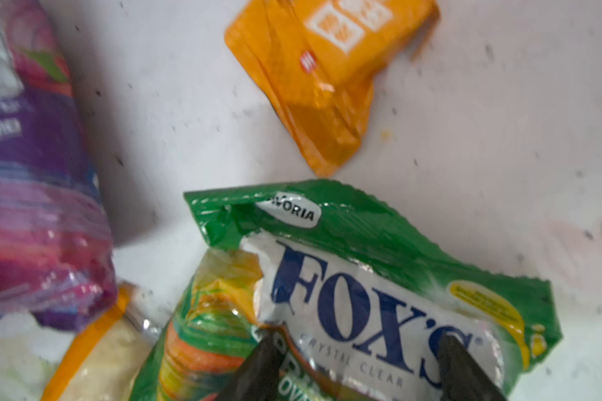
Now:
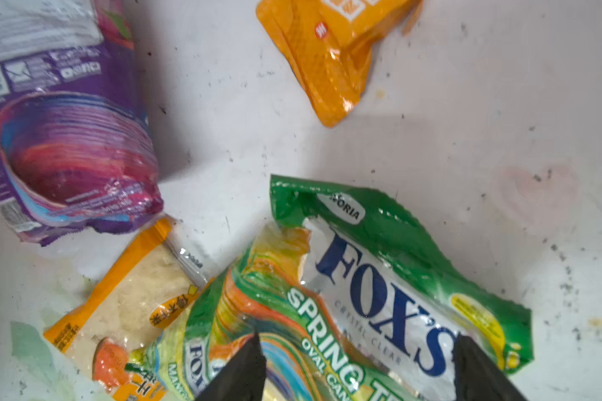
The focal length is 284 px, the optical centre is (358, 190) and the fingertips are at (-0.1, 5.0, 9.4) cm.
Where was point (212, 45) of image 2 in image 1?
[174, 81]
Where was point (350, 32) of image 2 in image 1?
[346, 64]
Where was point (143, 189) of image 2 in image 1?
[89, 277]
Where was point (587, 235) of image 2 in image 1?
out of view
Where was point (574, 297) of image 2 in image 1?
out of view
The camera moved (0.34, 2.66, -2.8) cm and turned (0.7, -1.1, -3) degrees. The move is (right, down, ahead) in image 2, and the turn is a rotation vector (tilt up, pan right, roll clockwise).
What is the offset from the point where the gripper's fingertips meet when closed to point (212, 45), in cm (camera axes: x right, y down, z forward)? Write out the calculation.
In image 1: (174, 81)
Lens distortion: small, but non-square pixels can throw off triangulation
Depth ≈ 15.7 cm
Right of the camera ≈ -8.1 cm
Down from the camera ≈ -7.6 cm
From the fingertips = (right, down, depth) - fingertips = (-8.1, -7.6, 15.7) - (-0.1, 5.0, 9.4) = (-8.0, -12.6, 6.3) cm
Would closing now pinch that exact spot? no
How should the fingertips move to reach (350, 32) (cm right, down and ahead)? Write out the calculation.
In image 1: (346, 64)
Lens distortion: small, but non-square pixels can throw off triangulation
Depth ≈ 12.5 cm
Right of the camera ≈ -0.3 cm
Down from the camera ≈ -6.6 cm
From the fingertips = (right, down, depth) - fingertips = (-0.3, -6.6, 12.5) - (-0.1, 5.0, 9.4) = (-0.2, -11.6, 3.1) cm
Would closing now pinch that exact spot? no
